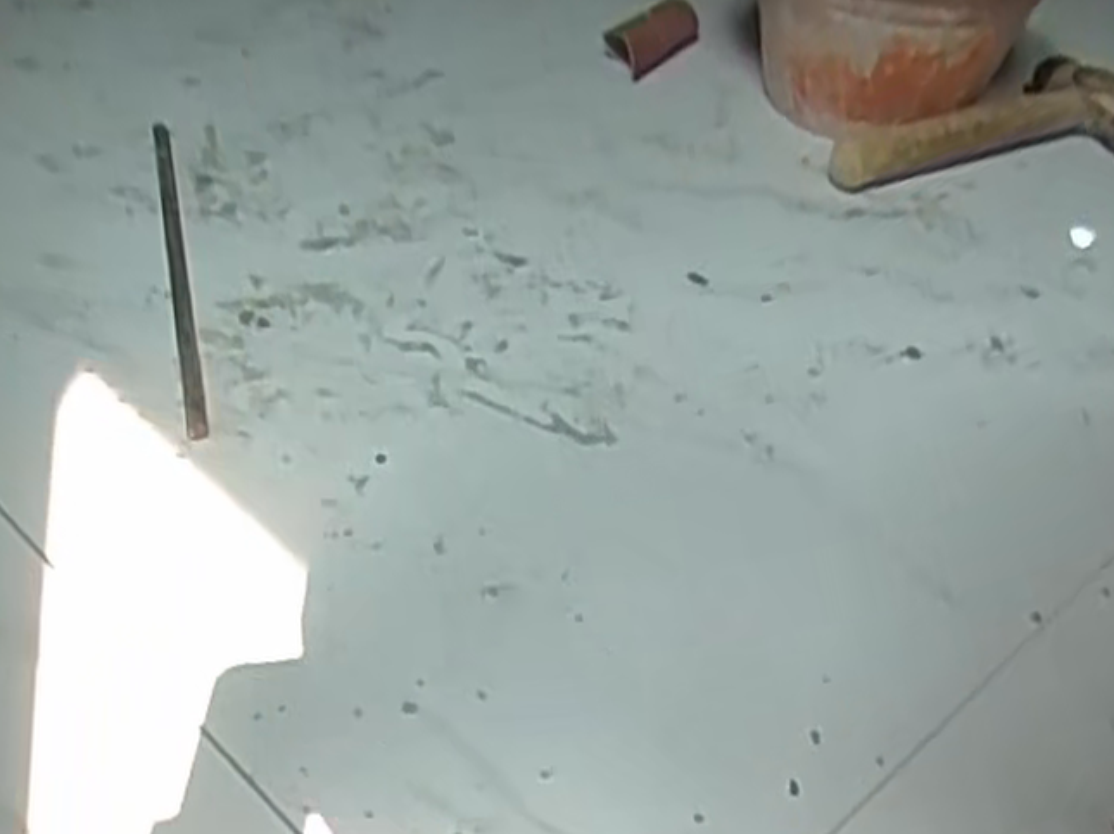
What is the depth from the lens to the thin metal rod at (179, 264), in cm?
78.2
